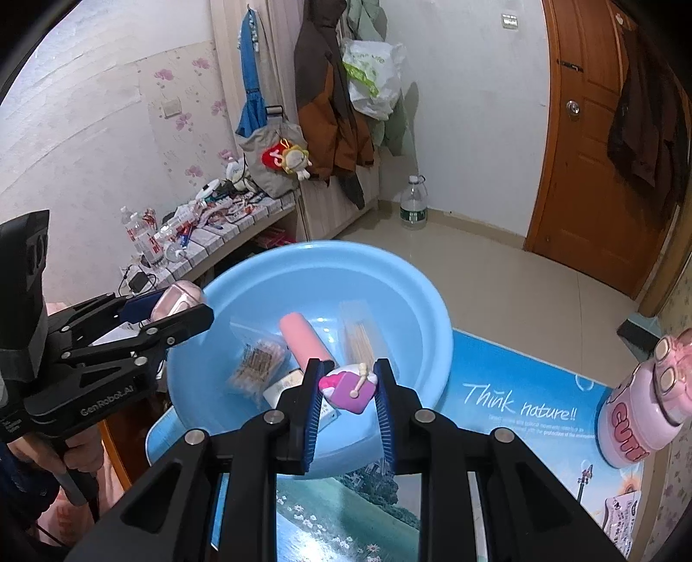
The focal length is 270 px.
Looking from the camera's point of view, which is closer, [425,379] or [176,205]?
[425,379]

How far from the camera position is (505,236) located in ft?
4.346

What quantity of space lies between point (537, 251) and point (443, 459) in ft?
5.370

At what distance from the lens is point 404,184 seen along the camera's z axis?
1.536 metres

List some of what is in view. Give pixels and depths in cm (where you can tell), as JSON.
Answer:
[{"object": "white box", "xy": [286, 383]}, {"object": "pink cylinder", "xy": [303, 340], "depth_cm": 28.4}, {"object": "printed blue table mat", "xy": [519, 411], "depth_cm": 21.9}, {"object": "small pink-and-purple toy", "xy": [347, 388], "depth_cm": 9.4}]

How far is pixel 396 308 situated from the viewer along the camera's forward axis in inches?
10.47

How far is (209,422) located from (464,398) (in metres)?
0.241

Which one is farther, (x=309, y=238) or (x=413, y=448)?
(x=309, y=238)

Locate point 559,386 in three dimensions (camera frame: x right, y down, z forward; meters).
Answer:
(0.254, 0.107, 0.226)

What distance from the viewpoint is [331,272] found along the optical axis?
1.018 feet

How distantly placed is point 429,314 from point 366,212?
1.613 metres

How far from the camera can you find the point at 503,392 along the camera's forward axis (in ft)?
0.785

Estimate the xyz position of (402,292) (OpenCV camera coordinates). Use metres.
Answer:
(0.055, -0.004, 0.260)

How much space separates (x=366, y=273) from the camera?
29.2cm

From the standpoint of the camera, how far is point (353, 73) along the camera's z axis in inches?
28.27

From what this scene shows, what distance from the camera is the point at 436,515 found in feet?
0.126

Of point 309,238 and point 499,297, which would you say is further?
point 309,238

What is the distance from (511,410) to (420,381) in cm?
14.1
